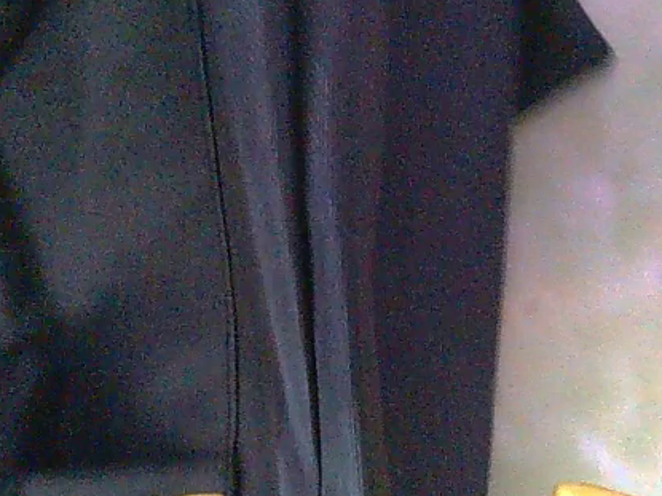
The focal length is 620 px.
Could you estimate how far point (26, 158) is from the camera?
Around 161 millimeters.
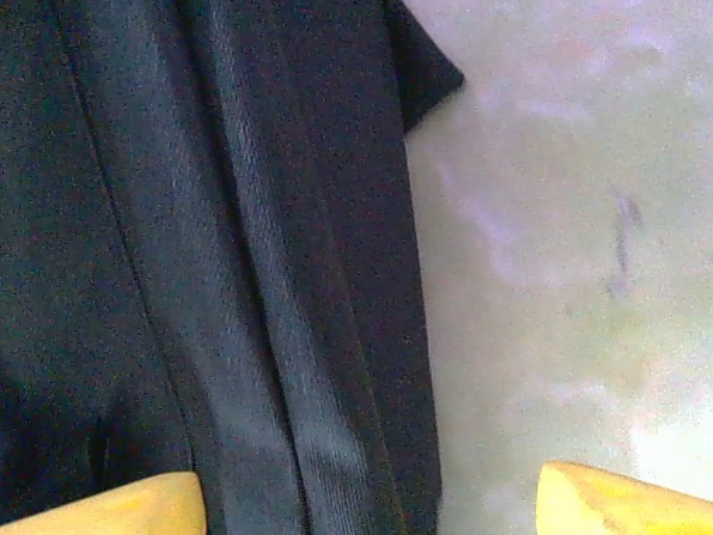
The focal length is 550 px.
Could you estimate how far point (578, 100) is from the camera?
Around 150 millimeters.
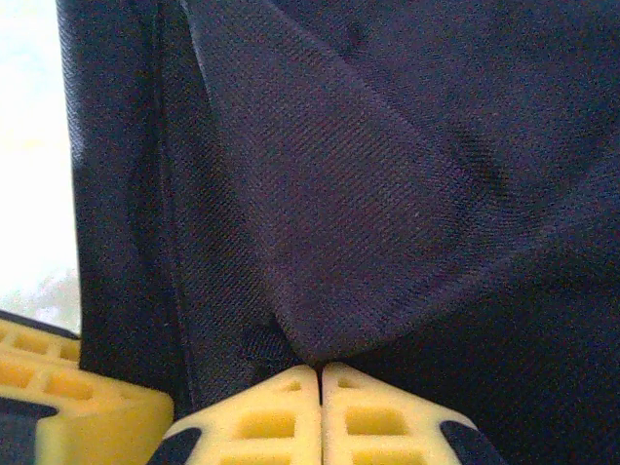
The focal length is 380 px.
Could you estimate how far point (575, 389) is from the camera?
Around 93 millimeters.
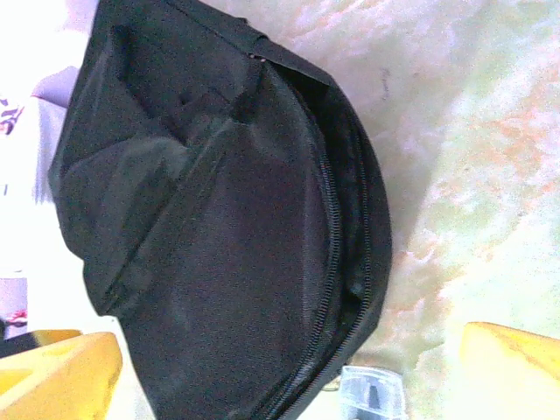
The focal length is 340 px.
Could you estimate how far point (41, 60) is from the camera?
Around 496 millimeters.
